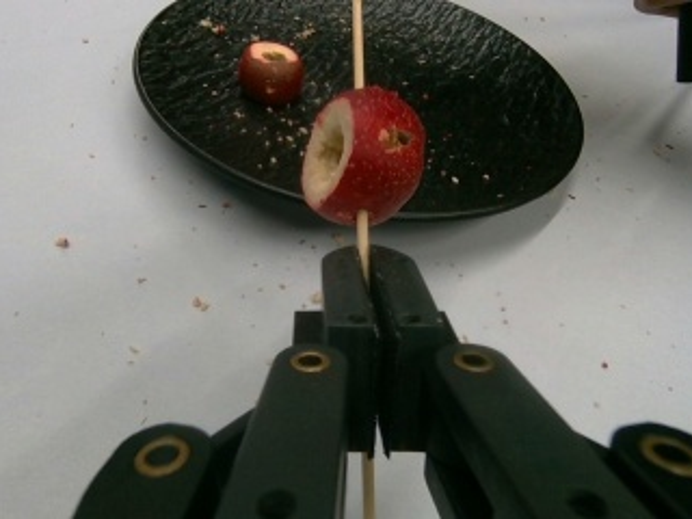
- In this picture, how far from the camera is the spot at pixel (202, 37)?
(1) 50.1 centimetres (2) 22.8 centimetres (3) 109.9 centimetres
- 2
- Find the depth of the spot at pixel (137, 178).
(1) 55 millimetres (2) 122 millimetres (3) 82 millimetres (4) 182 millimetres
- 4
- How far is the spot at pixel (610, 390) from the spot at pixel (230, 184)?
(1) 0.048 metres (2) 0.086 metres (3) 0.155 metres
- 3
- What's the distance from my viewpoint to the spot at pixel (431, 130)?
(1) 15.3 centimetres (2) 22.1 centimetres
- 2
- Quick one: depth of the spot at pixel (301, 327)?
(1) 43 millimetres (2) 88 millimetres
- 2
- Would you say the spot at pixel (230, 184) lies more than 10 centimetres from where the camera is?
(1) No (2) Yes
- 2
